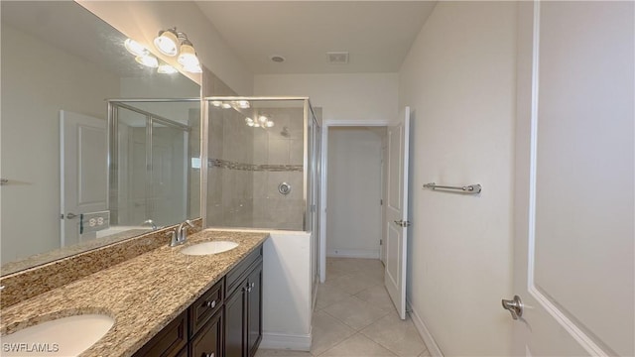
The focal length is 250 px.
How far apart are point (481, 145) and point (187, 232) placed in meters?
1.98

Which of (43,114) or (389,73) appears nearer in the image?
(43,114)

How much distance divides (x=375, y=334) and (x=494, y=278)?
1331mm

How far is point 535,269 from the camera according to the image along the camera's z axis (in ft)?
2.46

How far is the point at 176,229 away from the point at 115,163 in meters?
0.56

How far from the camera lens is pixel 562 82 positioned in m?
0.64

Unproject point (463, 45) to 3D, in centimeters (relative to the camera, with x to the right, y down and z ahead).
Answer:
(89, -81, 154)

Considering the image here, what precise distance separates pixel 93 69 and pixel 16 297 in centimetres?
96

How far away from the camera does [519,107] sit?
0.84m

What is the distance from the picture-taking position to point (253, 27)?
2.25 metres

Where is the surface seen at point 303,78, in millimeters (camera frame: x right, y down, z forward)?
(-185, -1281, 3240)

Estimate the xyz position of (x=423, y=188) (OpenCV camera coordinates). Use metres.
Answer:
(0.92, 0.09, 2.20)

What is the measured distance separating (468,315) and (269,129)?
2.49 meters

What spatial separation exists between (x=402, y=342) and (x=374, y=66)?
2.83 m

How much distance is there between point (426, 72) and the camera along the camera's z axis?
2160 mm

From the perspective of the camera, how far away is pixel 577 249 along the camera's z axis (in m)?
0.59

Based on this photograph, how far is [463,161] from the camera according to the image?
152cm

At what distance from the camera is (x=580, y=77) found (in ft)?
1.91

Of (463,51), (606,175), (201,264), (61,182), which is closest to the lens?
(606,175)

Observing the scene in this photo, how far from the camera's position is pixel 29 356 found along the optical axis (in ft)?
2.30

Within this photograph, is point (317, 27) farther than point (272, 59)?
No

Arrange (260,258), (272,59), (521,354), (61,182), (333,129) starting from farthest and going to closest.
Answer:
(333,129) → (272,59) → (260,258) → (61,182) → (521,354)

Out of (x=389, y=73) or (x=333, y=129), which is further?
(x=333, y=129)
